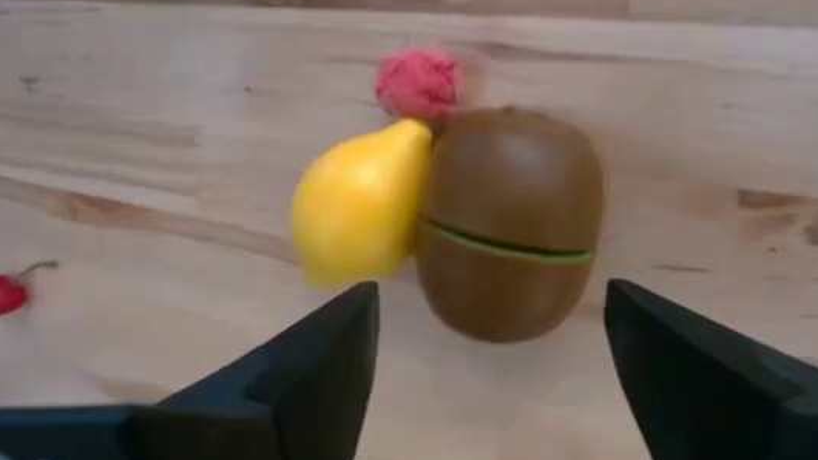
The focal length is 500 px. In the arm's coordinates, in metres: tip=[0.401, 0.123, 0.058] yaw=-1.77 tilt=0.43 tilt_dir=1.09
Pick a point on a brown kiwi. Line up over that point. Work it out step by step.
Brown kiwi: pixel (507, 223)
Spot straight below the gripper: (521, 275)
Offset right in the picture ≈ -0.005 m
Offset up in the picture ≈ 0.013 m
Picture right, in the arm's axes = (cos(yaw), sin(yaw)) = (cos(-1.77), sin(-1.77)) = (-0.198, -0.980)
Picture up, in the arm's axes = (-sin(yaw), cos(yaw)) = (0.980, -0.198)
Move = offset right * picture right + offset up * picture up = -0.005 * (-0.198, -0.980) + 0.013 * (0.980, -0.198) = (0.014, 0.002) m
Target = tip + move = (0.401, 0.123) + (0.014, 0.002) = (0.415, 0.125) m
Distance to move = sqrt(0.014^2 + 0.002^2) = 0.014 m
Lined up before moving (within 0.02 m)? 0.014 < 0.02, so yes
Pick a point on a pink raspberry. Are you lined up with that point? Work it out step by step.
Pink raspberry: pixel (417, 84)
Spot straight below the gripper: (521, 275)
Offset right in the picture ≈ -0.040 m
Offset up in the picture ≈ 0.047 m
Picture right, in the arm's axes = (cos(yaw), sin(yaw)) = (cos(-1.77), sin(-1.77)) = (-0.198, -0.980)
Picture up, in the arm's axes = (-sin(yaw), cos(yaw)) = (0.980, -0.198)
Move = offset right * picture right + offset up * picture up = -0.040 * (-0.198, -0.980) + 0.047 * (0.980, -0.198) = (0.054, 0.030) m
Target = tip + move = (0.401, 0.123) + (0.054, 0.030) = (0.455, 0.153) m
Distance to move = sqrt(0.054^2 + 0.030^2) = 0.062 m
Lined up (within 0.02 m)? 0.062 >= 0.02, so no
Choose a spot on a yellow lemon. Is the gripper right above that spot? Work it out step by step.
Yellow lemon: pixel (358, 202)
Spot straight below the gripper: (521, 275)
Offset right in the picture ≈ -0.052 m
Offset up in the picture ≈ 0.013 m
Picture right, in the arm's axes = (cos(yaw), sin(yaw)) = (cos(-1.77), sin(-1.77)) = (-0.198, -0.980)
Picture up, in the arm's axes = (-sin(yaw), cos(yaw)) = (0.980, -0.198)
Move = offset right * picture right + offset up * picture up = -0.052 * (-0.198, -0.980) + 0.013 * (0.980, -0.198) = (0.023, 0.048) m
Target = tip + move = (0.401, 0.123) + (0.023, 0.048) = (0.424, 0.171) m
Distance to move = sqrt(0.023^2 + 0.048^2) = 0.053 m
Lined up (within 0.02 m)? 0.053 >= 0.02, so no
